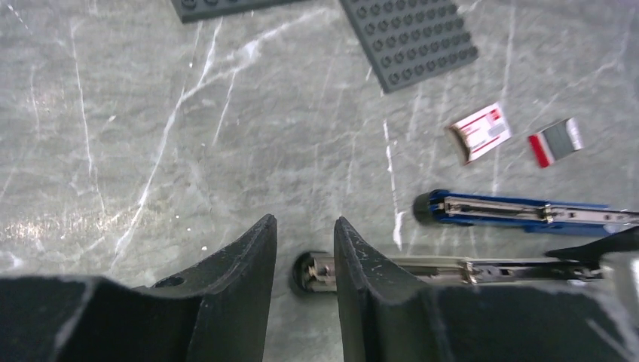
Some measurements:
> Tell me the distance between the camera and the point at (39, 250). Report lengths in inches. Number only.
6.9
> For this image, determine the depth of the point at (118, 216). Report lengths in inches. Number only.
7.6
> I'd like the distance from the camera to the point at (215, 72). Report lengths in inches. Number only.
9.1
